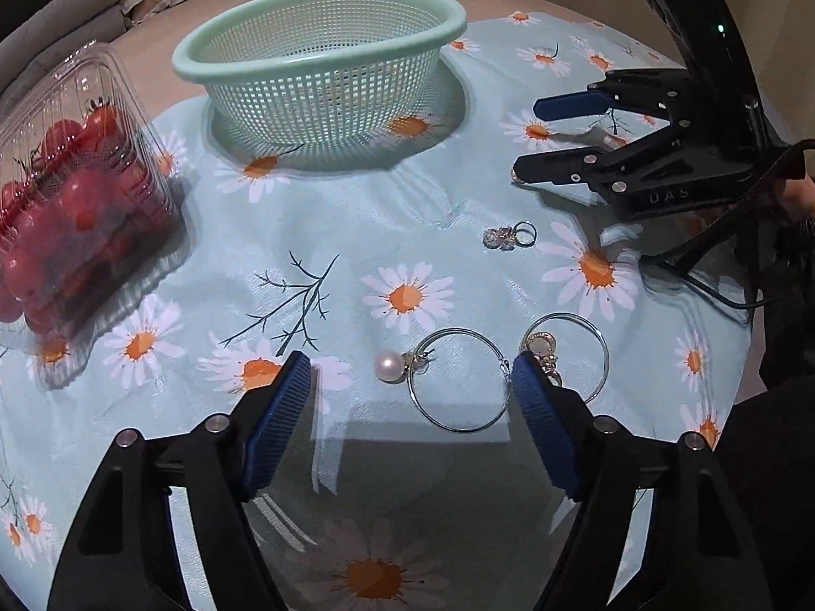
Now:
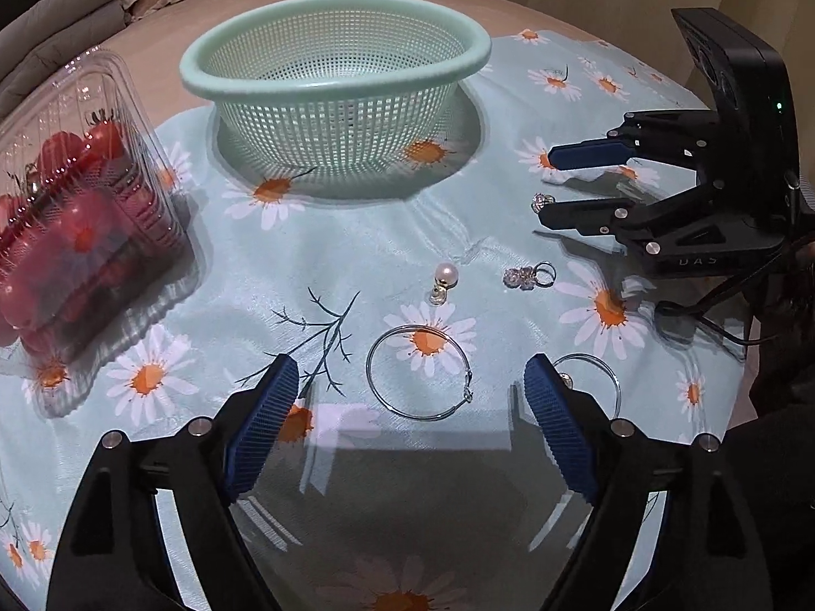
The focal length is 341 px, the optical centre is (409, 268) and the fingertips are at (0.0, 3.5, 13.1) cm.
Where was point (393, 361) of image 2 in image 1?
[367, 319]
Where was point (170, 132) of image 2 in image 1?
[167, 122]
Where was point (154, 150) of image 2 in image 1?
[152, 139]
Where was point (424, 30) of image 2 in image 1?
[407, 13]
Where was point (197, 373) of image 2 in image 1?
[185, 337]
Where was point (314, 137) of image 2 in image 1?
[301, 115]
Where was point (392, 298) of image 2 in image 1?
[370, 261]
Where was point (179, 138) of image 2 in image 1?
[175, 127]
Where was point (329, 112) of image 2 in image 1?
[316, 91]
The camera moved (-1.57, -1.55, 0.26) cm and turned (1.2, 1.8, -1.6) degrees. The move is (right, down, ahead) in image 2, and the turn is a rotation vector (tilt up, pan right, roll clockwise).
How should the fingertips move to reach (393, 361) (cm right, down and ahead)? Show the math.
In image 1: (367, 319)
Lens distortion: small
Without the rotation = (367, 319) rotated by (-1.2, -1.8, 1.6) degrees = (354, 325)
Shift in x = 354 - 393 = -39 px
Pixels from centre = 354 - 409 = -55 px
Depth = (focal length * move right - pixels from centre * move ahead) / shift = (341 * (-1.57) - (-55) * 0.26) / (-39) = (-535.37 - (-14.3)) / (-39) = -521.07 / (-39) = 13.4 cm
Right of the camera ~ -0.7 cm
Down from the camera ~ 3.8 cm
Offset = (right, down, depth) - fingertips = (-0.7, 3.8, 13.4) - (0.0, 3.5, 13.1) = (-0.7, 0.3, 0.3) cm
Would the fingertips close on that exact spot? yes
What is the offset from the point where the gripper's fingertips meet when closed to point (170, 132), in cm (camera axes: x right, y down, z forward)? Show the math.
In image 1: (167, 122)
Lens distortion: too large to triangulate
Depth by eye ~ 20.3 cm
Right of the camera ~ -18.8 cm
Down from the camera ~ -10.6 cm
Offset = (right, down, depth) - fingertips = (-18.8, -10.6, 20.3) - (0.0, 3.5, 13.1) = (-18.8, -14.1, 7.2) cm
Would the fingertips close on that exact spot? no
